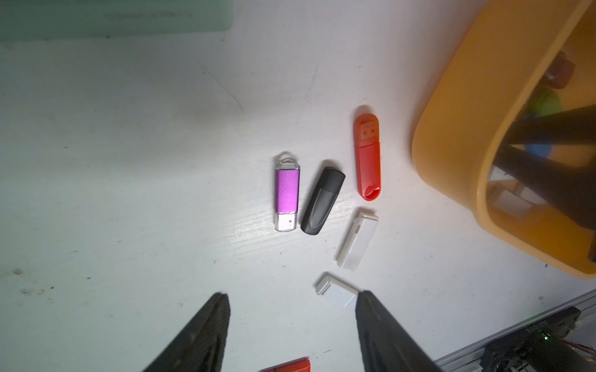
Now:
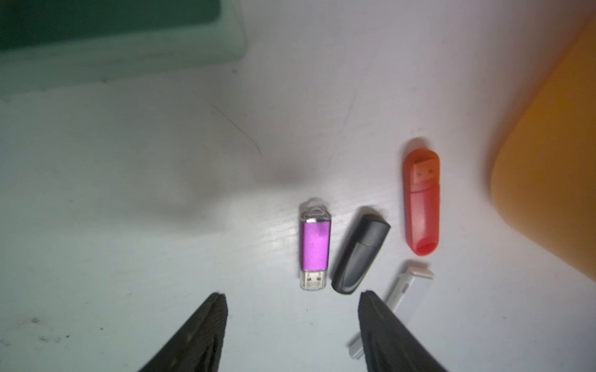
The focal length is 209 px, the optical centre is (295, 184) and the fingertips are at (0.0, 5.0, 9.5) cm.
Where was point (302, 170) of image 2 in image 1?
[276, 127]
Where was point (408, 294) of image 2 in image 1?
[360, 234]
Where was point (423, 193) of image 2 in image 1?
[368, 148]
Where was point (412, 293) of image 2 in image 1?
[363, 233]
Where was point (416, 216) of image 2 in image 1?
[363, 166]
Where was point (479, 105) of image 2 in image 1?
[404, 83]
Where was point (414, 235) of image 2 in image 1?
[362, 182]
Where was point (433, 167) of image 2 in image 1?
[374, 128]
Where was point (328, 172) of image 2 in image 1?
[297, 130]
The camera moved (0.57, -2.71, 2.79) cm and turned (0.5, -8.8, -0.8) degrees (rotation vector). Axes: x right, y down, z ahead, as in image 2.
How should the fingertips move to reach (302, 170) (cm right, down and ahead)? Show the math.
Same point in image 1: (276, 127)
Lens distortion: small
With the camera's turn undone = (276, 127) rotated by (-0.5, 8.8, 0.8) degrees = (309, 129)
Disparity in y = 129 - 170 = -41 px
Pixels from centre = 129 - 184 = -55 px
Depth = (focal length * move down - pixels from centre * move ahead) / disparity = (209 * (-2.71) - (-55) * 2.79) / (-41) = (-566.39 - (-153.45)) / (-41) = -412.94 / (-41) = 10.1 cm
Right of the camera = (x - centre x) * depth / focal length = (302 - 295) * 10.1 / 209 = 0.3 cm
Down from the camera = (y - centre y) * depth / focal length = (170 - 184) * 10.1 / 209 = -0.7 cm
From the fingertips = (right, down, depth) - fingertips = (0.3, -0.7, 10.1) - (0.0, 5.0, 9.5) = (0.3, -5.7, 0.6) cm
Between the fingers? no
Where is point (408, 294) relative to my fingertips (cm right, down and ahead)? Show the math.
Same point in image 1: (360, 234)
Lens distortion: small
With the camera's turn undone = (360, 234) rotated by (-0.5, 8.8, 0.8) degrees = (397, 240)
Disparity in y = 240 - 294 = -54 px
Pixels from centre = 240 - 184 = 56 px
Depth = (focal length * move down - pixels from centre * move ahead) / disparity = (209 * (-2.71) - 56 * 2.79) / (-54) = (-566.39 - 156.24) / (-54) = -722.63 / (-54) = 13.4 cm
Right of the camera ≈ 7.3 cm
Down from the camera ≈ 6.7 cm
From the fingertips = (right, down, depth) - fingertips = (7.3, 6.7, 13.4) - (0.0, 5.0, 9.5) = (7.3, 1.7, 3.9) cm
Between the fingers? no
